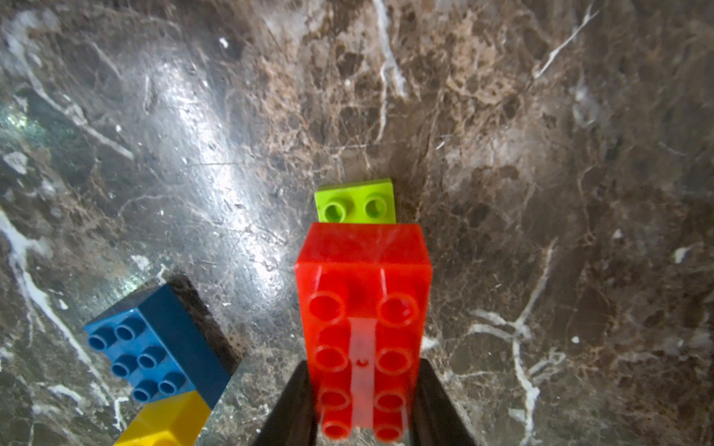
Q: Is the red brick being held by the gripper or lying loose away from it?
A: The red brick is being held between the gripper's dark fingers.
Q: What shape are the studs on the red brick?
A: Round, with hollow centres
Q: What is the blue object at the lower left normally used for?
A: It is a toy building brick, used for joining with other bricks to build things.
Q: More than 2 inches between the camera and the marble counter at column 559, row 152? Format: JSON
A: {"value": true}
